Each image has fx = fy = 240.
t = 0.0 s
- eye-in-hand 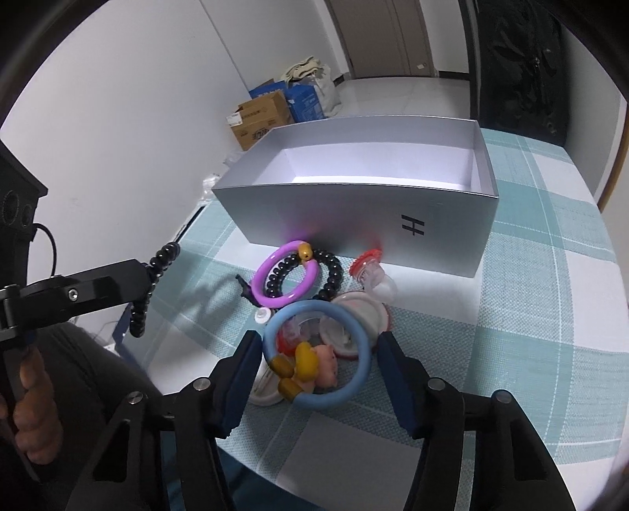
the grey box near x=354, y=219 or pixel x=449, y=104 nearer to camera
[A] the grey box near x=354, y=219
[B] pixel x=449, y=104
A
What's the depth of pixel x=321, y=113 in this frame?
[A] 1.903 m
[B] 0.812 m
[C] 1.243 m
C
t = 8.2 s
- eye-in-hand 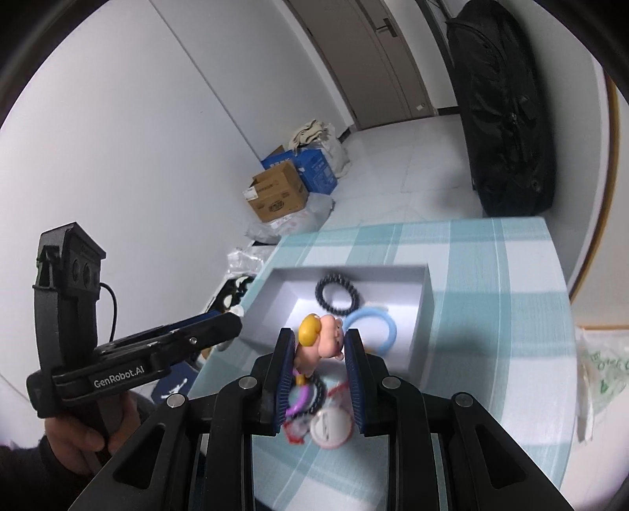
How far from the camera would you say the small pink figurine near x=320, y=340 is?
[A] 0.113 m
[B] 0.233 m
A
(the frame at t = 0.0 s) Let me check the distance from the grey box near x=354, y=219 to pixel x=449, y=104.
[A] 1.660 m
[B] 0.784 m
A
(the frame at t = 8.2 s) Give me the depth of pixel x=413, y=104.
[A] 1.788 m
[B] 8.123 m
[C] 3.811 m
A
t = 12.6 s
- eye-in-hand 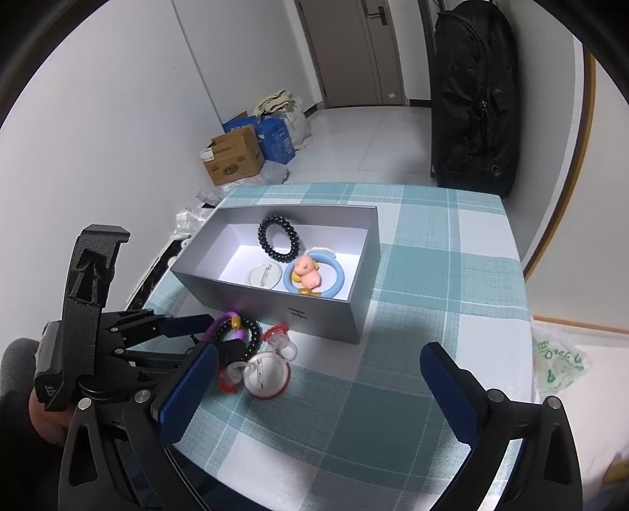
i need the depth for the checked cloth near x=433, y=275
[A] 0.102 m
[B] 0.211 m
B
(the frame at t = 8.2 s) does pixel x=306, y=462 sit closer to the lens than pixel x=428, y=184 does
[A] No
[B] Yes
B
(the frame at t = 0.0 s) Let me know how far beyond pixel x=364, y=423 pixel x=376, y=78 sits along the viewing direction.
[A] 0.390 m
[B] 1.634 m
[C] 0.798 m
B
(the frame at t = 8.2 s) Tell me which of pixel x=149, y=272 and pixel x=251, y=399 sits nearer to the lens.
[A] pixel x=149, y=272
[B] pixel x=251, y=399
B
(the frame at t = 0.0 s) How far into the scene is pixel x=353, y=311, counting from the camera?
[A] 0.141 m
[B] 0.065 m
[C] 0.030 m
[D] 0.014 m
A
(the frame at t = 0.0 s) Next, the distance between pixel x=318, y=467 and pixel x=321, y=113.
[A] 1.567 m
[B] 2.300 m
A
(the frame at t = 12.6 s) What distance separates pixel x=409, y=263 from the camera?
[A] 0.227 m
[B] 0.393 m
A
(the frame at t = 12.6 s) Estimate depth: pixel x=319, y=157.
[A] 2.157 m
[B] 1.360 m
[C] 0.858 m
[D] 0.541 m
B
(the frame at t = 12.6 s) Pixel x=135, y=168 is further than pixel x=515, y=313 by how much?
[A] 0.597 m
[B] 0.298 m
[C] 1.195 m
A
